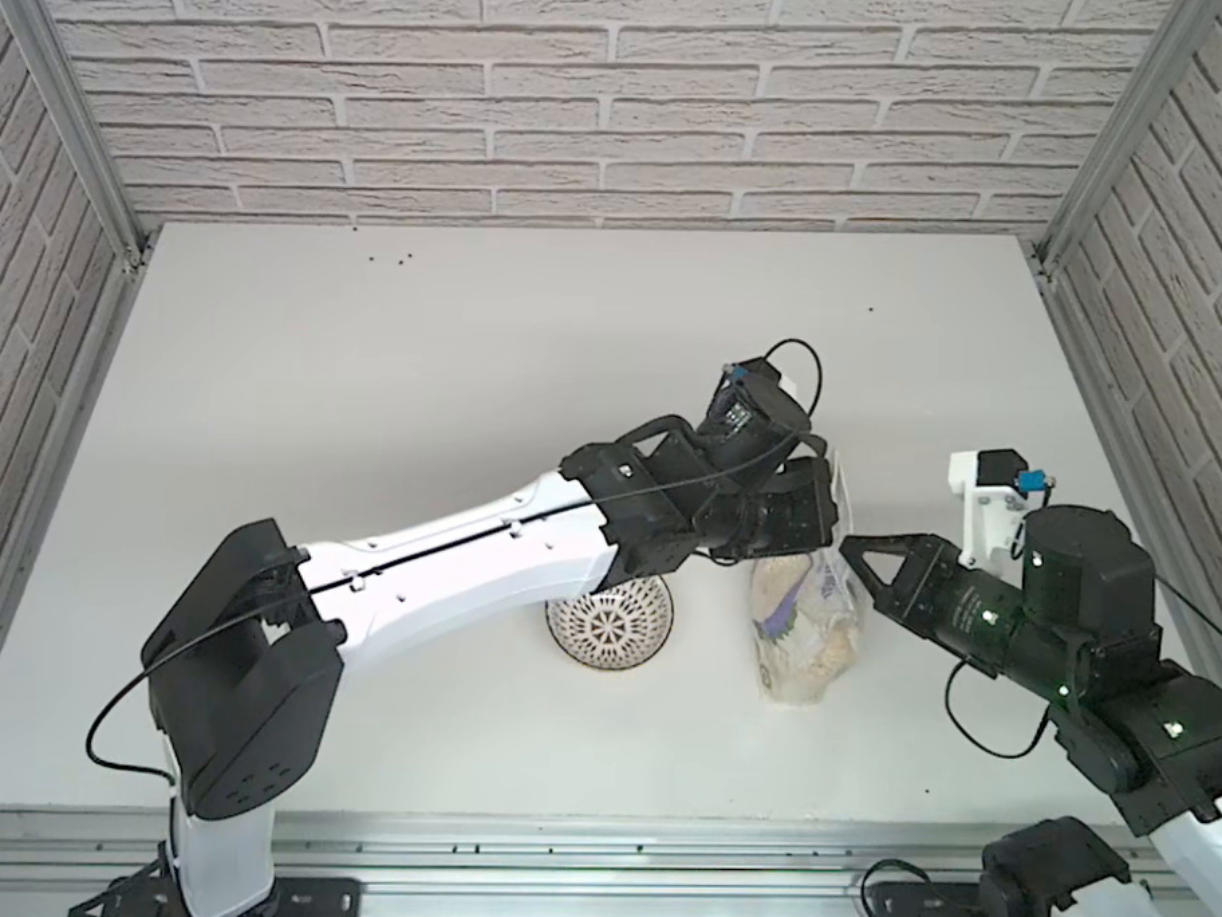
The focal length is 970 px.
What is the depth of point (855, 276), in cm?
122.1
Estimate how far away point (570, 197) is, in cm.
121.4
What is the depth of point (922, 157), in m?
1.163
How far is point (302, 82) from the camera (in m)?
1.078
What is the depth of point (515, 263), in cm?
121.9
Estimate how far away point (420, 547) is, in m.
0.512
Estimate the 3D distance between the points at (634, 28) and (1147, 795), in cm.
79.9
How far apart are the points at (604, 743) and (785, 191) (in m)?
0.683
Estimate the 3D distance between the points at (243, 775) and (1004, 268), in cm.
109.8
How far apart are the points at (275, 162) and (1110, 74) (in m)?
0.957
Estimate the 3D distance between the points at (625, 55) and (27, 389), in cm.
73.3
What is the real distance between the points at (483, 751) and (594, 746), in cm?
9.8
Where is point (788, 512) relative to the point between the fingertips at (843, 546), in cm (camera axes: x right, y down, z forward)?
-6.2, -4.0, -7.4
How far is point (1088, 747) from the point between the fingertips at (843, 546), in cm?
24.1
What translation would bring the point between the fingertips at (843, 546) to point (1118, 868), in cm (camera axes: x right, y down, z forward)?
14.8, 19.0, -11.4
